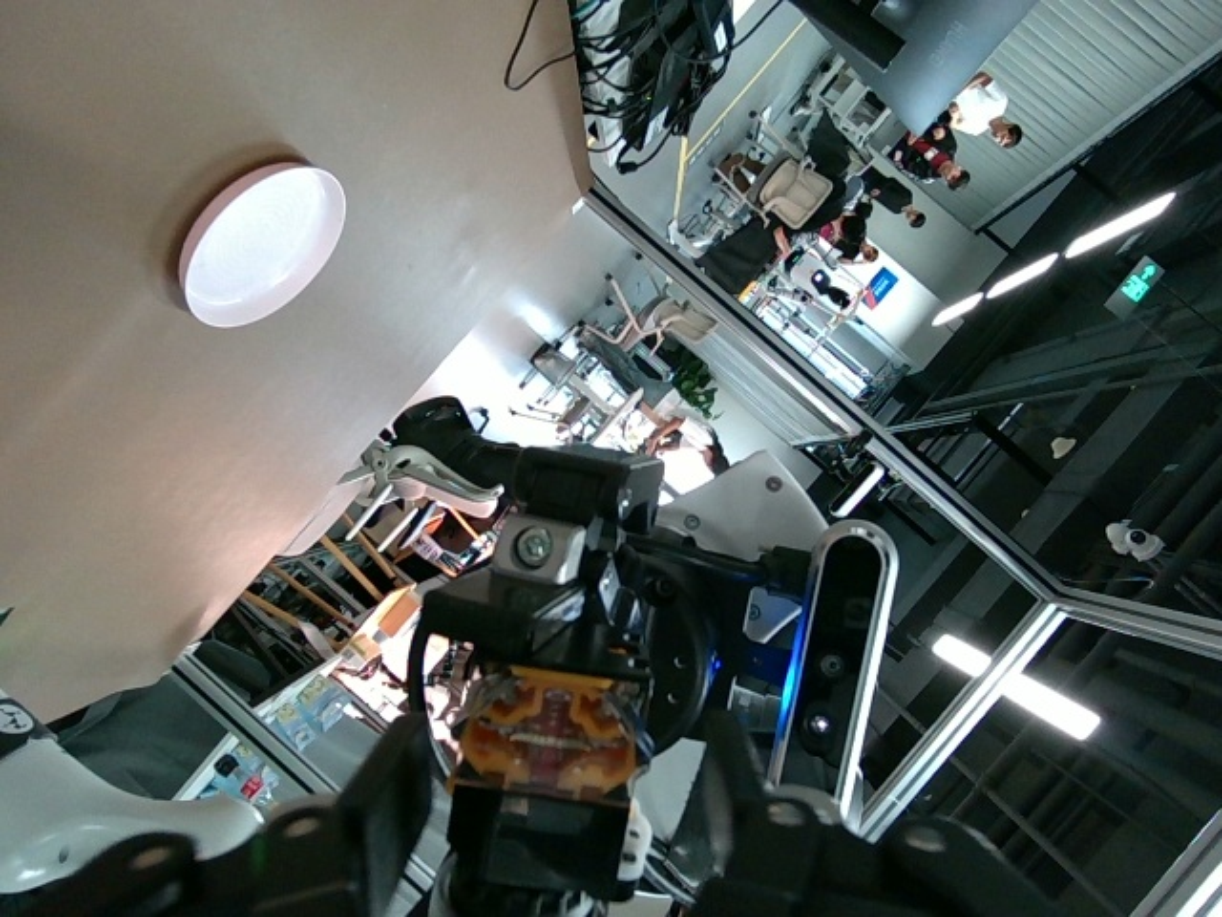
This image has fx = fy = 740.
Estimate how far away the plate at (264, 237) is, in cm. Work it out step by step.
True size: about 18.1 cm
Edge pixels: (192, 310), (329, 174)
Size in pixels = sqrt((329 - 192)^2 + (310 - 174)^2) = 193 px
Distance = focal length * true size / size in pixels = 740 * 18.1 / 193 = 69.4 cm
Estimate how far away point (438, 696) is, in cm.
21.0
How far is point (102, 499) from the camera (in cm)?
79.9
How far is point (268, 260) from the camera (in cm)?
73.0
